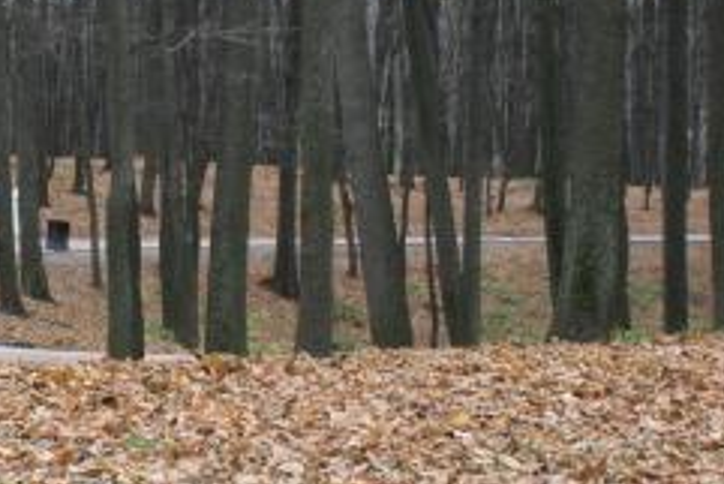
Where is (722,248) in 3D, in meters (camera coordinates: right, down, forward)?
(2.78, 0.04, 14.51)

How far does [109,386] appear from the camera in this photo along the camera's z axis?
10.4m

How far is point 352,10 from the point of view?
13.2 meters

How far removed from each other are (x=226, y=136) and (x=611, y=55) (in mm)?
4318

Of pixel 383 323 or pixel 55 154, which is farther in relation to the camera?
pixel 55 154

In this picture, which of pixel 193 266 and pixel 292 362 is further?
pixel 193 266

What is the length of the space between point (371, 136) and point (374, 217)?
28.0 inches

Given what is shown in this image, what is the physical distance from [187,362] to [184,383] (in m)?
1.67

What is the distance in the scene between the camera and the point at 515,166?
52.8 m

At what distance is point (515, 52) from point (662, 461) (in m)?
36.3

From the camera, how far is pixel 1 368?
38.2ft

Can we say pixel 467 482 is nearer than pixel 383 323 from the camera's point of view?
Yes

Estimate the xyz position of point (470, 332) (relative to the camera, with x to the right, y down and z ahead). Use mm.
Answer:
(1170, 980, 20228)

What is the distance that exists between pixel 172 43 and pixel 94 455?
12.6 metres

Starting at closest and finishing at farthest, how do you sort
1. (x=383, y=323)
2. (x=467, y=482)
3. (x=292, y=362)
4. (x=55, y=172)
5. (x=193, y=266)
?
(x=467, y=482) < (x=292, y=362) < (x=383, y=323) < (x=193, y=266) < (x=55, y=172)

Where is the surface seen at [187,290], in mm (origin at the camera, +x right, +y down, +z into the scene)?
(-2125, 591, 22139)

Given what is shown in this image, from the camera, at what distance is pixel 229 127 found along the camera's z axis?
16.7 meters

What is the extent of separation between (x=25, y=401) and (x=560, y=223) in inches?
492

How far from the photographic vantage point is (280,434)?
895 centimetres

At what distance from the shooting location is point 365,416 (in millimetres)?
9470

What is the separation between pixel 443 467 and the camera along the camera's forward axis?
8366 millimetres

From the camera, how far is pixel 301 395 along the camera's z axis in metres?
10.2

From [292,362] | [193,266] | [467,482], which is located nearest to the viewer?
[467,482]
